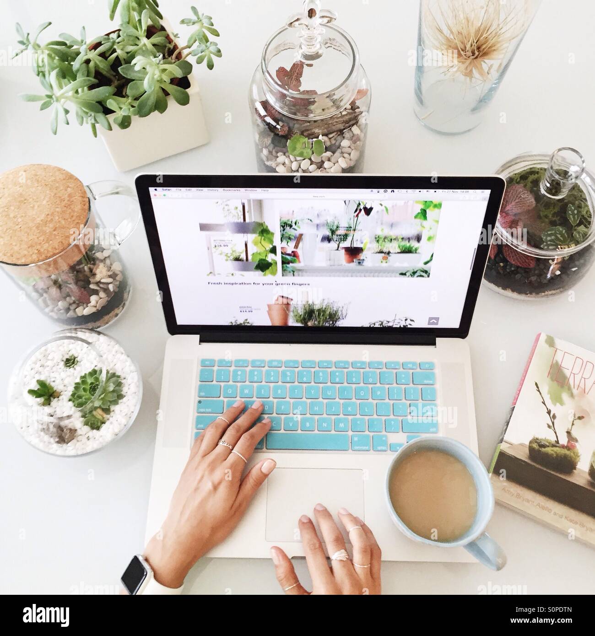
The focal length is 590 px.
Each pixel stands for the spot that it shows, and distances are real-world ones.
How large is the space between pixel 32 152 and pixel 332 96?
0.53 metres

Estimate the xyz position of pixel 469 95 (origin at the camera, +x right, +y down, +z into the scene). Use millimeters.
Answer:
(271, -350, 923)

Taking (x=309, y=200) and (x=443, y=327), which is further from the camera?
(x=443, y=327)

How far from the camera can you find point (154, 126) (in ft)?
2.85

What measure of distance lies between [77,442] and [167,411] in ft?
0.40

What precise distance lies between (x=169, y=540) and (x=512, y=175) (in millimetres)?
694

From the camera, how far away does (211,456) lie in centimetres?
77

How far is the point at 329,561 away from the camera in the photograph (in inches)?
29.4

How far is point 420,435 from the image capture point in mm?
791

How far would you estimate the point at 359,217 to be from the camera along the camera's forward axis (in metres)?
0.69

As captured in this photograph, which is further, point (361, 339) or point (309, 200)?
point (361, 339)

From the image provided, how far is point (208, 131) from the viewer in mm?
965

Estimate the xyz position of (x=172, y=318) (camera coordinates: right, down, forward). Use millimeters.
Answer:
(-174, 1, 820)

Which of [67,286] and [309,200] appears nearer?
[309,200]

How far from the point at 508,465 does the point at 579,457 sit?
0.09 metres

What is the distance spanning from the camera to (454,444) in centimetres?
72

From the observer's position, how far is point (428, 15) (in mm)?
851

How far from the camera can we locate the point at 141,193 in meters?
0.68

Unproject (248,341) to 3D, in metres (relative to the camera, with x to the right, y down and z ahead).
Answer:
(-0.07, 0.03, 0.84)

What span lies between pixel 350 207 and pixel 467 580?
1.60 ft

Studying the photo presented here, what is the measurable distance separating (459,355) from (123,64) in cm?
62
